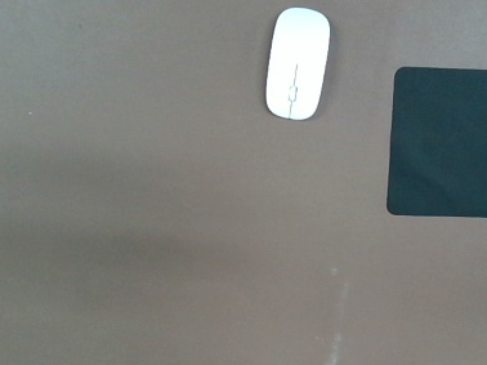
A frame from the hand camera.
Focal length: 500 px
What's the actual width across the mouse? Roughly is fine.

About 2 inches.

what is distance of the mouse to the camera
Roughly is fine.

About 20 inches.

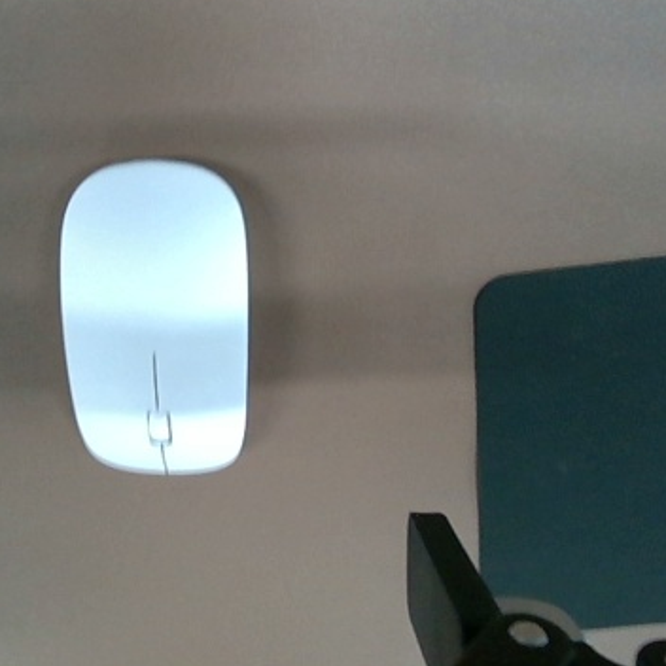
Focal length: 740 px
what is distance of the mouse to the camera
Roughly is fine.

About 9 inches.

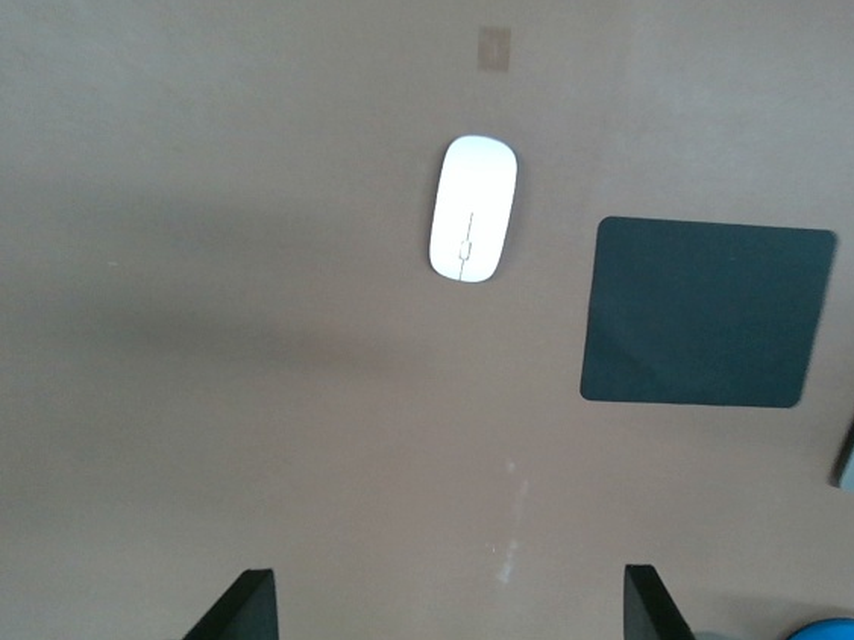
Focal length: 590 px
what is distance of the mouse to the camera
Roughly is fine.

About 18 inches.

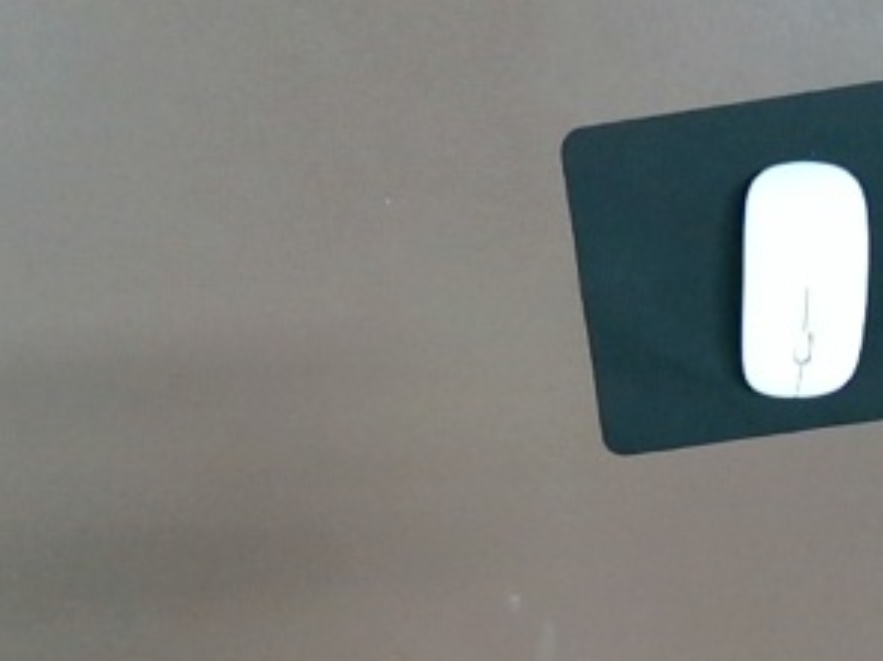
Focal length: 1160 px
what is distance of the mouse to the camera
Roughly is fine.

About 21 inches.

